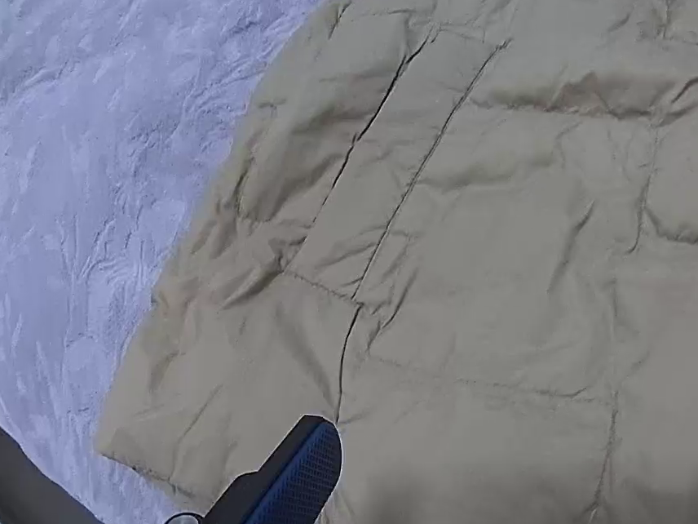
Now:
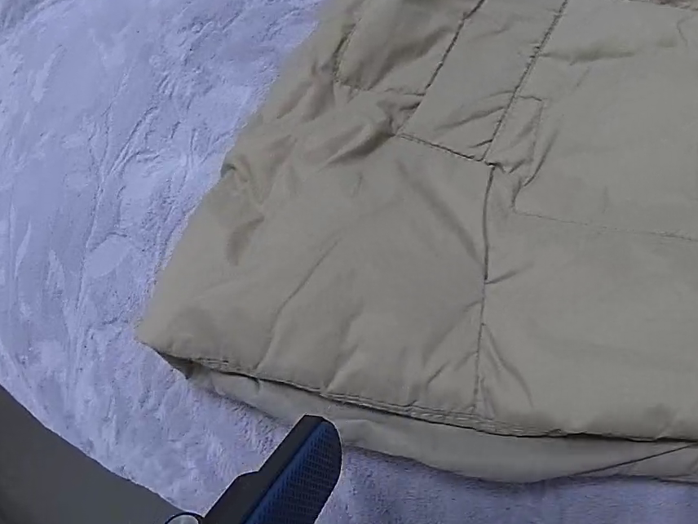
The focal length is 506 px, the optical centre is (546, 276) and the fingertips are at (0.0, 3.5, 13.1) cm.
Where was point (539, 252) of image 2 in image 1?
[383, 398]
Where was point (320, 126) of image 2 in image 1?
[223, 264]
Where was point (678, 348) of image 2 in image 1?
[488, 498]
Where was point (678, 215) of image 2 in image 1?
[518, 362]
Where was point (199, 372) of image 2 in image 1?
[139, 471]
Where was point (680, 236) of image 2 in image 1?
[516, 385]
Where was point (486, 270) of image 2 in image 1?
[337, 412]
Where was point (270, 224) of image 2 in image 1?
[180, 359]
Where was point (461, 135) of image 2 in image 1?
[337, 272]
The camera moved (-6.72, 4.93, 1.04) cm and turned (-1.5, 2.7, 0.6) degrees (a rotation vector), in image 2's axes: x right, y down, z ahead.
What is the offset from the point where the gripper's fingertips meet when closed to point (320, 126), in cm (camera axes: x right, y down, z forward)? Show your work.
Match in image 1: (223, 264)
Lens distortion: too large to triangulate
Estimated depth ≈ 17.5 cm
Right of the camera ≈ -8.7 cm
Down from the camera ≈ -5.8 cm
Offset = (right, down, depth) - fingertips = (-8.7, -5.8, 17.5) - (0.0, 3.5, 13.1) = (-8.7, -9.3, 4.4) cm
Between the fingers? no
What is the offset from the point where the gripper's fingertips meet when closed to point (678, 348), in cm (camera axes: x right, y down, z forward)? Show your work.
Match in image 1: (488, 498)
Lens distortion: large, but it mostly cancels out here
Without the rotation = (488, 498) rotated by (1.5, -2.7, -0.6) degrees = (467, 484)
Disparity in x = 467 - 678 = -211 px
Pixels from centre = 467 - 546 = -79 px
Depth = (focal length * move right - pixels from centre * move ahead) / disparity = (506 * (-6.72) - (-79) * 1.04) / (-211) = (-3400.32 - (-82.16)) / (-211) = -3318.16 / (-211) = 15.7 cm
Right of the camera = (x - centre x) * depth / focal length = (678 - 546) * 15.7 / 506 = 4.1 cm
Down from the camera = (y - centre y) * depth / focal length = (348 - 276) * 15.7 / 506 = 2.2 cm
Offset = (right, down, depth) - fingertips = (4.1, 2.2, 15.7) - (0.0, 3.5, 13.1) = (4.1, -1.3, 2.6) cm
Between the fingers? no
